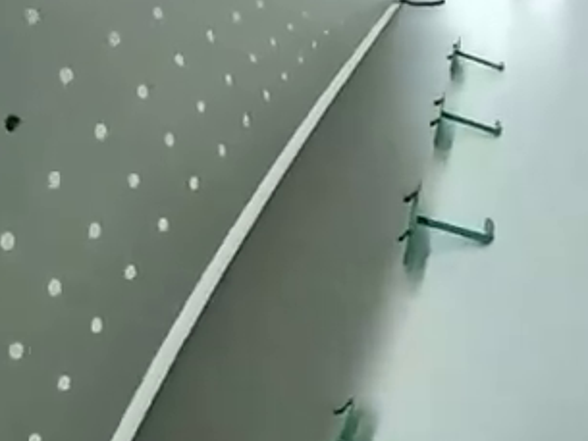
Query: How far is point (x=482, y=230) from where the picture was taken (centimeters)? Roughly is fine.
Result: 18 cm
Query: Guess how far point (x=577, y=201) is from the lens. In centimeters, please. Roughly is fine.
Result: 18 cm
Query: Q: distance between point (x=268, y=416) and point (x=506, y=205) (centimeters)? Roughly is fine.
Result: 15 cm
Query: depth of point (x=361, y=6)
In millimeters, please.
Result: 346 mm
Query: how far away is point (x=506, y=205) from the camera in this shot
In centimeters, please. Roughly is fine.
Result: 19 cm
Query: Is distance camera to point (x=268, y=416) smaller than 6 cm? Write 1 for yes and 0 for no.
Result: 0
